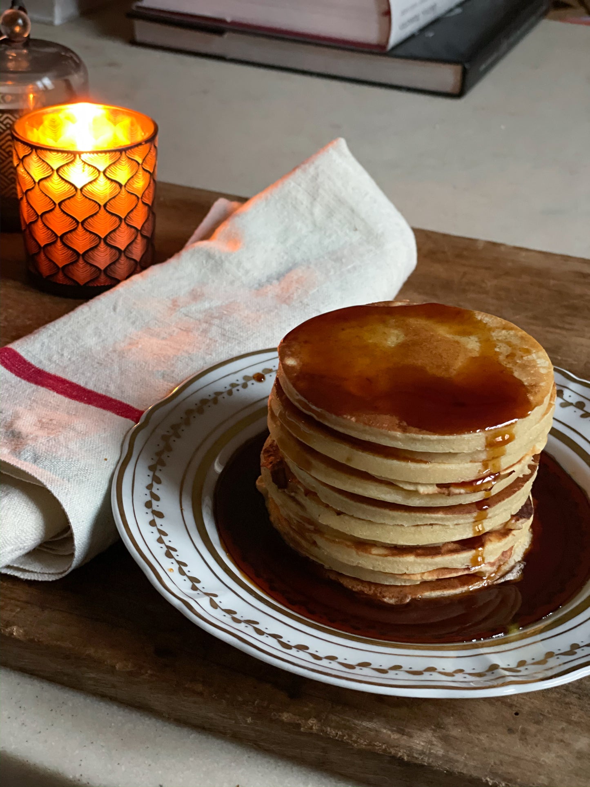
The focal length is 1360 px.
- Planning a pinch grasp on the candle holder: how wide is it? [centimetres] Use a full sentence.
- The width of the candle holder is 6.9 cm.
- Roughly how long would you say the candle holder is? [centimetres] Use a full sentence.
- From one end to the other, the candle holder is roughly 9.8 cm.
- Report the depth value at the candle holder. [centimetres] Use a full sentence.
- The candle holder lies at roughly 67.3 cm from the camera.
